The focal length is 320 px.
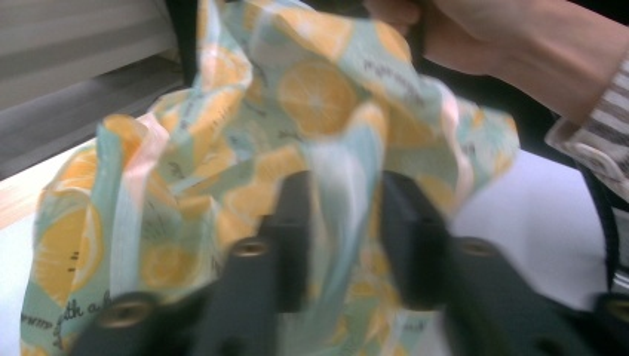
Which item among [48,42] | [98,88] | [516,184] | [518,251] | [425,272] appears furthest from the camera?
[98,88]

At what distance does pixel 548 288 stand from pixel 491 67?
8.90 inches

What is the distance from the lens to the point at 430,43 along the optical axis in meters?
0.22

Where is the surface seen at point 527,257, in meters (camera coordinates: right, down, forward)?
(0.220, 0.082, 0.331)

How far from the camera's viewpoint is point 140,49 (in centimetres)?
150.7

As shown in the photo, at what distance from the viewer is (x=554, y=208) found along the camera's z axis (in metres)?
0.39

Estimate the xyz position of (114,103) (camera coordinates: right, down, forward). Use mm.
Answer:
(-1013, -382, 1621)

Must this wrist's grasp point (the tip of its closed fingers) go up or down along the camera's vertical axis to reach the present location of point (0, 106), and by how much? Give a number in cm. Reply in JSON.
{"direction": "up", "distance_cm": 26.3}

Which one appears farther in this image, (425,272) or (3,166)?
(3,166)

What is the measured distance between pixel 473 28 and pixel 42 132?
1.78 meters

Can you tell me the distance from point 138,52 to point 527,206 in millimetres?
1677

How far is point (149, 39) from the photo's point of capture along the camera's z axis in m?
1.52

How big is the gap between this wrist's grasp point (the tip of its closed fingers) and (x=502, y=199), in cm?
35.1

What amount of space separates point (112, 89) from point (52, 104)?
0.884 feet

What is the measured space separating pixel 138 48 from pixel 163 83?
312 mm

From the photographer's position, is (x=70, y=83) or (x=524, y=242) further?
(x=70, y=83)

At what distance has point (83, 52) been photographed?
130.0cm

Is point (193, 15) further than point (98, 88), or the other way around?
point (98, 88)

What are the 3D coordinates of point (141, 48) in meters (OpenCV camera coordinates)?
(-0.816, -0.614, 1.506)

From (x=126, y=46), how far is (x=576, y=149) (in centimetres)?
170.0

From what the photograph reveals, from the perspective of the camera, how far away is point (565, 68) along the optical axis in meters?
0.20

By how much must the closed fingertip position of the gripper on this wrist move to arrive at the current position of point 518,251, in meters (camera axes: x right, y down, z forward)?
(0.204, 0.069, 0.221)

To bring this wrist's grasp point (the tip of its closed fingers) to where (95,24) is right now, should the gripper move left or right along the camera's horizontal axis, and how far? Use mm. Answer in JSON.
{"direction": "left", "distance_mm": 901}

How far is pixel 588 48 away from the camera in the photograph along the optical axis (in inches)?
7.81

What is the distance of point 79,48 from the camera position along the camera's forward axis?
1.28m

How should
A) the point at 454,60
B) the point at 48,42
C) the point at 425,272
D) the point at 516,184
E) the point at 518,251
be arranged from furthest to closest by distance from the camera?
the point at 48,42 → the point at 516,184 → the point at 518,251 → the point at 454,60 → the point at 425,272

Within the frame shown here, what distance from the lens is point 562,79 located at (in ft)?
0.68
